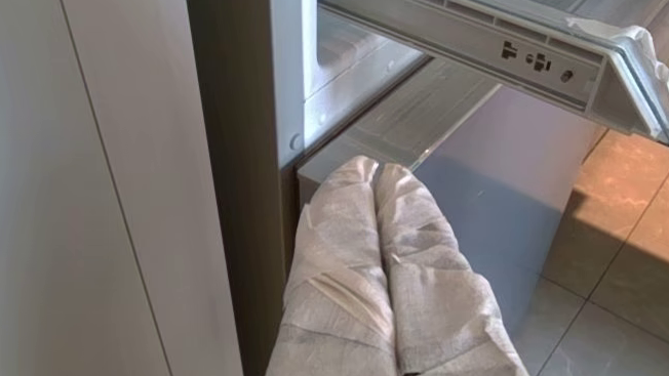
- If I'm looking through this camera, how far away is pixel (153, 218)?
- 36.9 cm
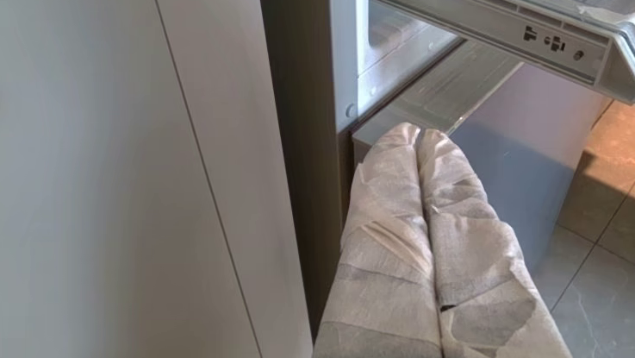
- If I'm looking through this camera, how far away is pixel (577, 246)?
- 123.6 cm
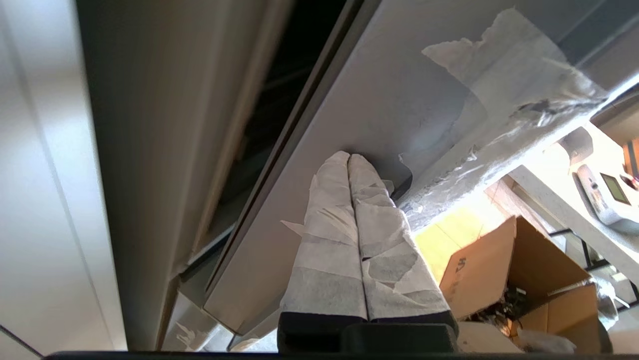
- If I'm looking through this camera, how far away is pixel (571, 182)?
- 66.3 cm
